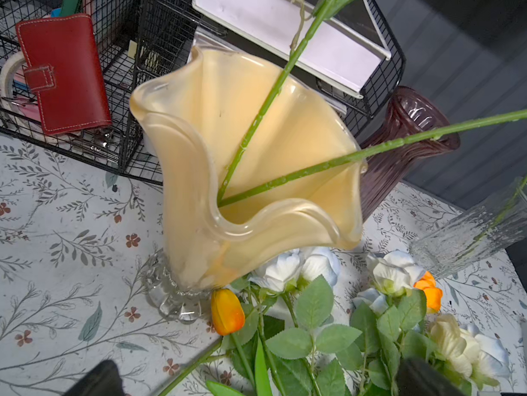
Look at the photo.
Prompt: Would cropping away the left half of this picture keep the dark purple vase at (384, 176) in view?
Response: yes

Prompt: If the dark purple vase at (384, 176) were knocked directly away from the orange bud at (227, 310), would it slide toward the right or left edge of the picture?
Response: right

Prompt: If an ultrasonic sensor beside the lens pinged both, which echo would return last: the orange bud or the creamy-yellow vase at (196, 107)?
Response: the orange bud

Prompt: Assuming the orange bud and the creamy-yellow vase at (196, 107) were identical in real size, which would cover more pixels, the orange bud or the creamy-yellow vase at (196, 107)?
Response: the creamy-yellow vase

